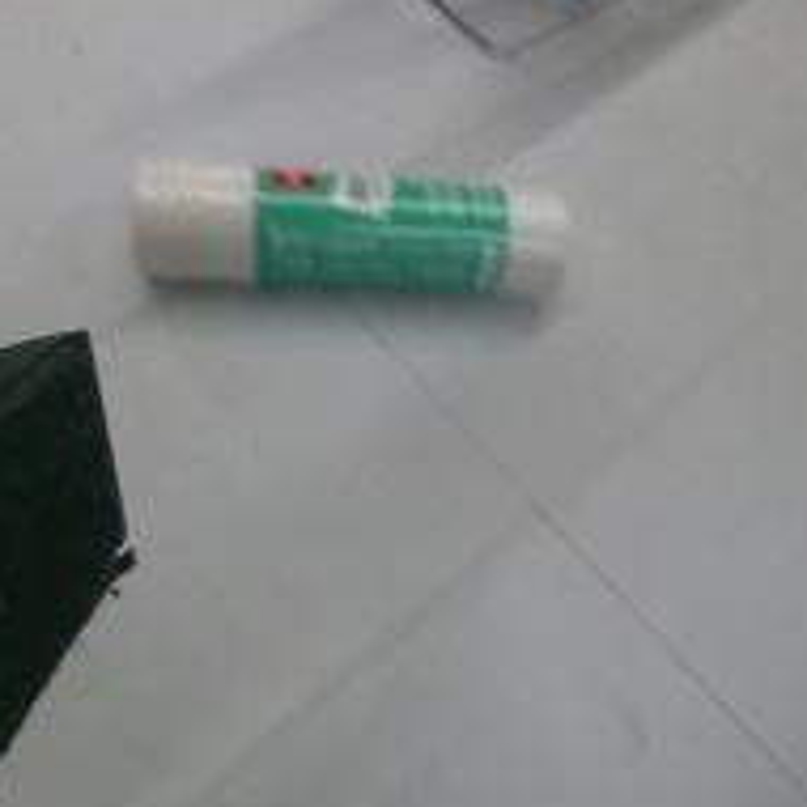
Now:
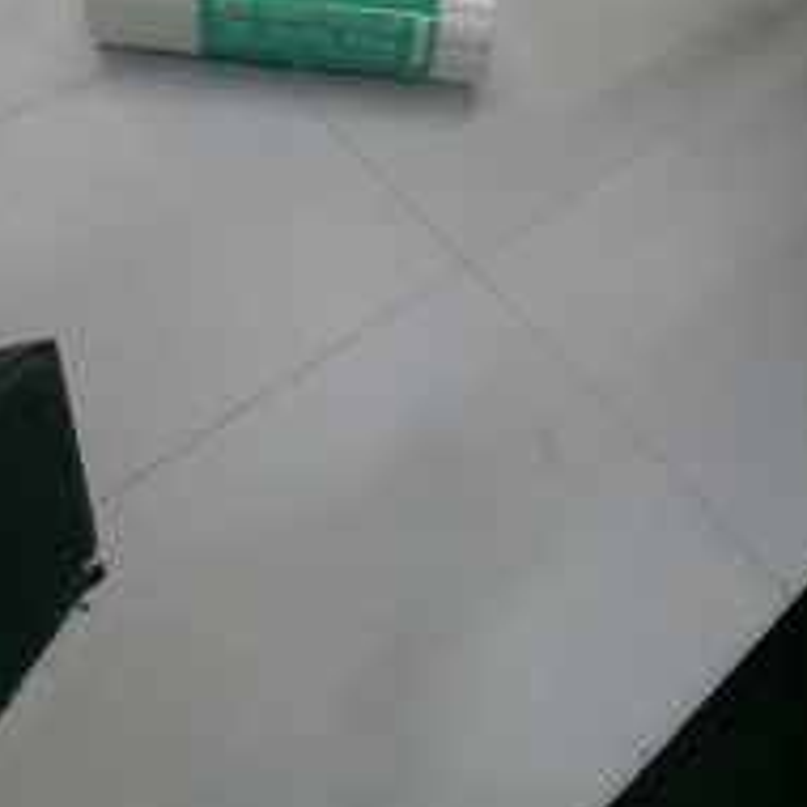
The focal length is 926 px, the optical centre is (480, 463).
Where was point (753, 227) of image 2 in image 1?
out of view
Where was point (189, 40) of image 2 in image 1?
[243, 270]
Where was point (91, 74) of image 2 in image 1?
[138, 307]
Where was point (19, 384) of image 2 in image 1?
on the gripper
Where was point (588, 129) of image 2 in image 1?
[662, 337]
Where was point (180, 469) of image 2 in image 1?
[242, 784]
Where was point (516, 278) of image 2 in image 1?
[592, 524]
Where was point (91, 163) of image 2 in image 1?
[141, 415]
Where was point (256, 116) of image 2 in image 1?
[314, 347]
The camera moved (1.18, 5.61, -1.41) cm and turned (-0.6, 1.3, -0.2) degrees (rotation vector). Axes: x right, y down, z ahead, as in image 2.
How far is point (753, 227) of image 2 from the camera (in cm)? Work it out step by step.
Same point in image 1: out of view, so can't triangulate
Depth ~ 24.7 cm
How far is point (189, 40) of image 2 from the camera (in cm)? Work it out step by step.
Same point in image 1: (243, 270)
Lens distortion: small
Without the rotation = (243, 270) rotated by (0.6, -1.3, 0.2) degrees = (221, 258)
Shift in y = 258 - 40 = 218 px
Pixels from centre = 258 - 463 = -205 px
Depth = (focal length * move down - pixels from centre * move ahead) / shift = (926 * 5.61 - (-205) * (-1.41)) / 218 = (5194.86 - 289.05) / 218 = 4905.81 / 218 = 22.5 cm
